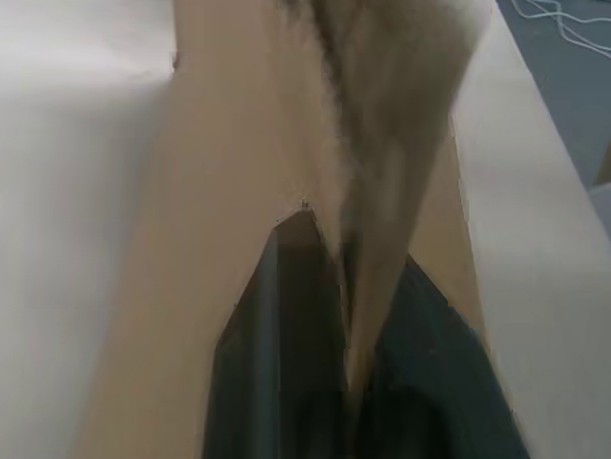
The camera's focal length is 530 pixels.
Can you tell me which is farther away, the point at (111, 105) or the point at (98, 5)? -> The point at (98, 5).
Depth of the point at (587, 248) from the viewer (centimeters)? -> 19.6cm.
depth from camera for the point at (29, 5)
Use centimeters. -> 28.4cm.
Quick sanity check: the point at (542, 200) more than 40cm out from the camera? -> No.
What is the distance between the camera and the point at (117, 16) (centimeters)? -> 28.0cm.
